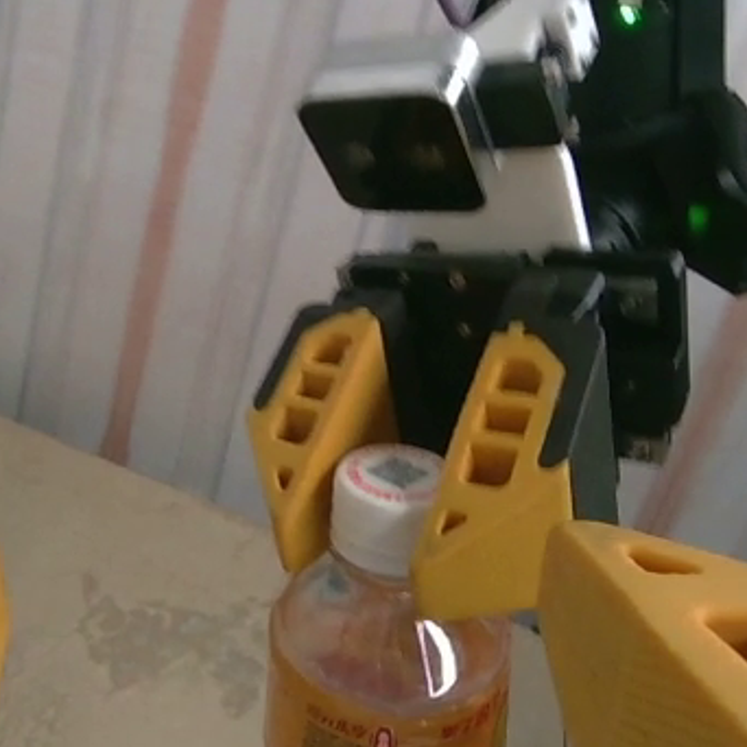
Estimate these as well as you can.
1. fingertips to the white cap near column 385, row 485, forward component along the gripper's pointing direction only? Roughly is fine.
8 centimeters.
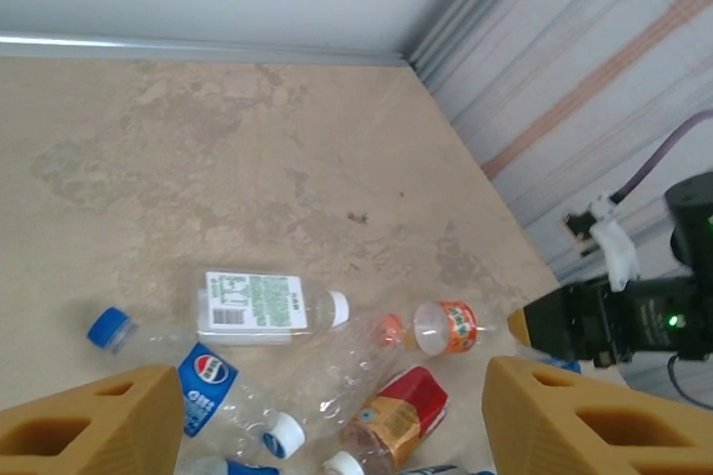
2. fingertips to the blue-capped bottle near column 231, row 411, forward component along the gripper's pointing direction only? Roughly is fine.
19 centimeters.
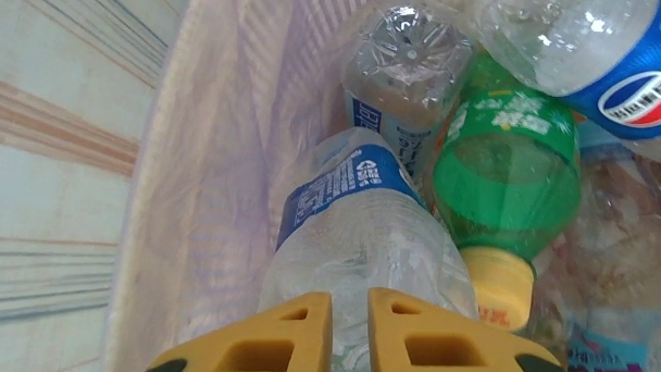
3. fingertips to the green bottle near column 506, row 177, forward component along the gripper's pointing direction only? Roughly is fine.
7 centimeters.
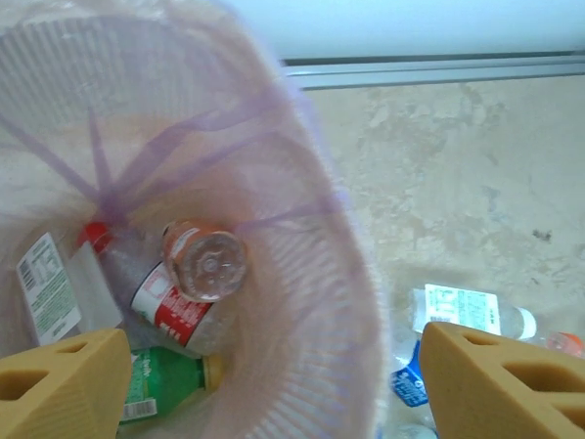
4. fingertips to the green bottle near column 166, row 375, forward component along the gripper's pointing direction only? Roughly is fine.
17 centimeters.
